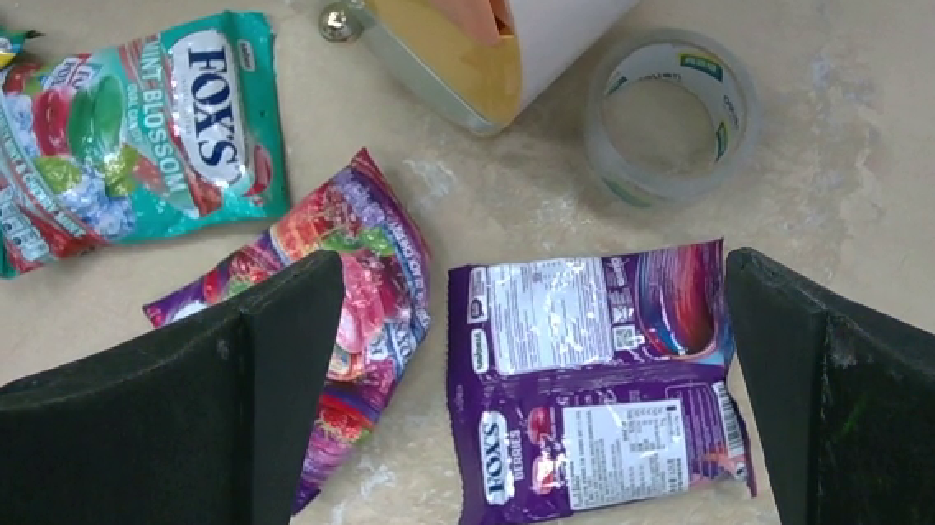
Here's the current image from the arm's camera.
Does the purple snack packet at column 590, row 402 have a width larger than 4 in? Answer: Yes.
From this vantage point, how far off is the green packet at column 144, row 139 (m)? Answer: Around 0.342 m.
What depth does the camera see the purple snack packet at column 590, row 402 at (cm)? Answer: Around 32.9 cm.
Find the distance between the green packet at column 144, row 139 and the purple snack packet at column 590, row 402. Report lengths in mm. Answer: Around 273 mm.
